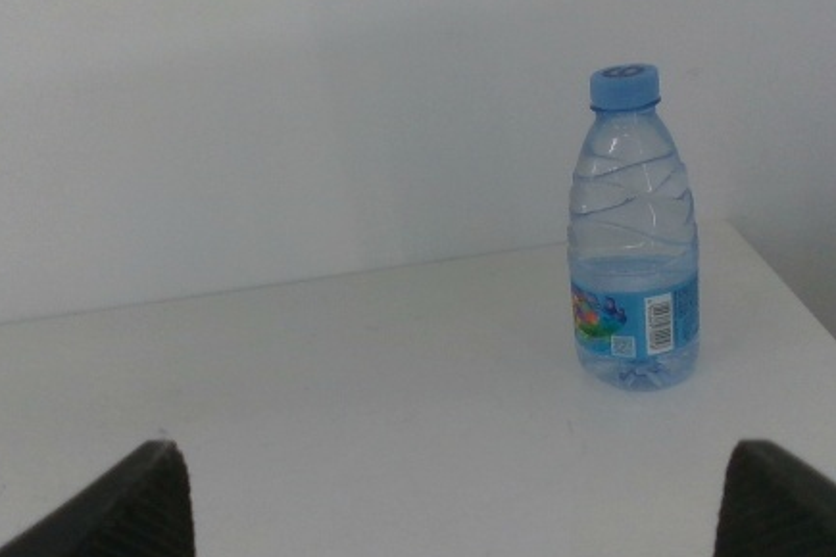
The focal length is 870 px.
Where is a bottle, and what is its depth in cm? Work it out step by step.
Location: (633, 239)
Endpoints: (628, 66), (636, 389)
Apparent size = sqrt((636 - 628)^2 + (389 - 66)^2) = 323 px
True size ≈ 16.3 cm
Distance from the camera = focal length * true size / apparent size = 870 * 16.3 / 323 = 43.9 cm
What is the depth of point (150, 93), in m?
0.596
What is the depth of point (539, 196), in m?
0.630
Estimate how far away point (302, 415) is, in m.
0.483
